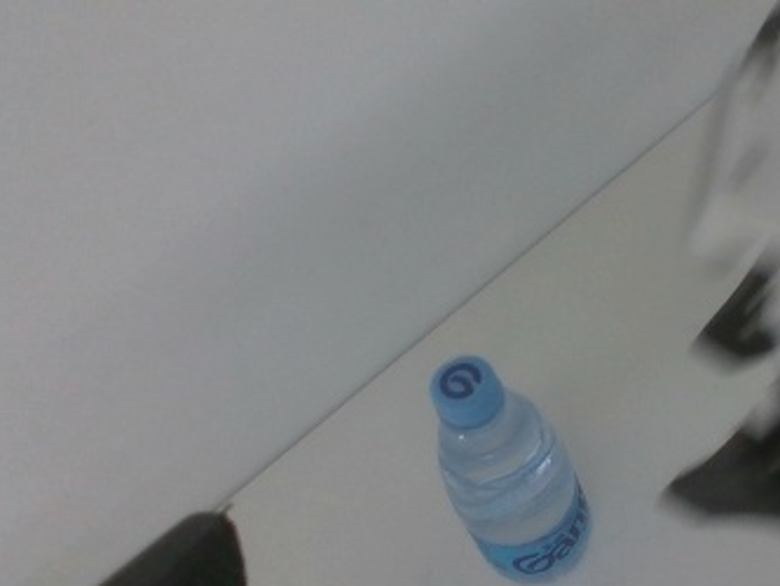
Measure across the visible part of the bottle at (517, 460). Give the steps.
Physical size: about 6.2 cm
Opposite edges: (447, 496), (558, 441)
Apparent size = sqrt((558 - 447)^2 + (496 - 441)^2) = 124 px
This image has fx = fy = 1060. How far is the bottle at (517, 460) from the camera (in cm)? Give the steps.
Distance = focal length * physical size / apparent size = 1060 * 6.2 / 124 = 53.0 cm
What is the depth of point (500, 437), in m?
0.500
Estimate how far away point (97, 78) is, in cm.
48.3
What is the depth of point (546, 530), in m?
0.555
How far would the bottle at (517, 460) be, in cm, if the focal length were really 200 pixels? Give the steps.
Distance = focal length * physical size / apparent size = 200 * 6.2 / 124 = 10.0 cm
